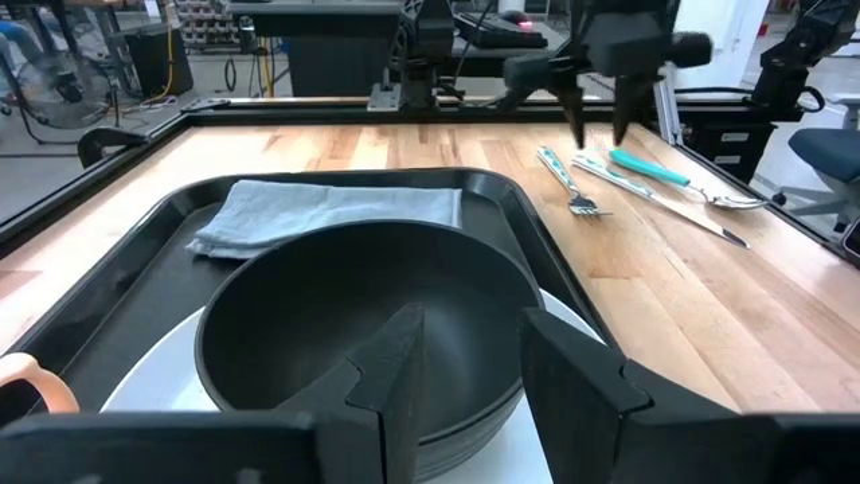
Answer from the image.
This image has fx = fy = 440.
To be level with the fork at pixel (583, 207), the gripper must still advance 345 mm.
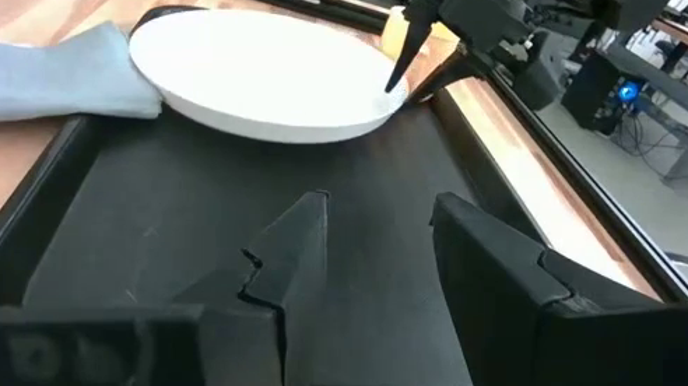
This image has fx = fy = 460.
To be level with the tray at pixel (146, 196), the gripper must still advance 164 mm.
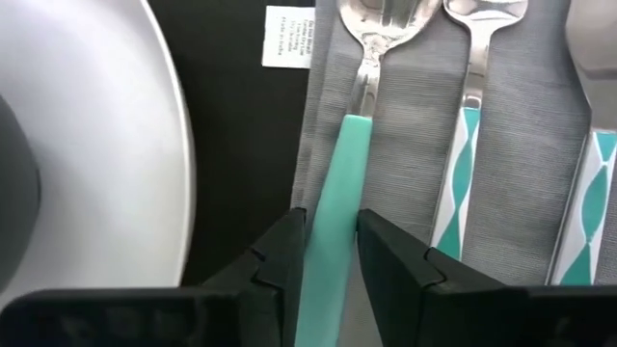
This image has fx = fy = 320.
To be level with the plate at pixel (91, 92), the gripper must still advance 47 mm.
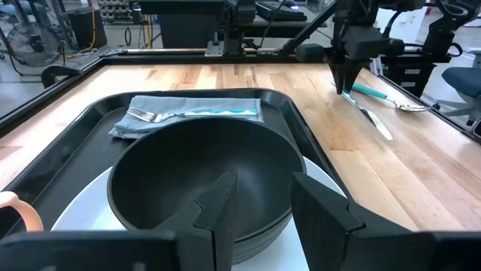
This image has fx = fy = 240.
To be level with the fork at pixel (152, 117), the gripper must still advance 278 mm.
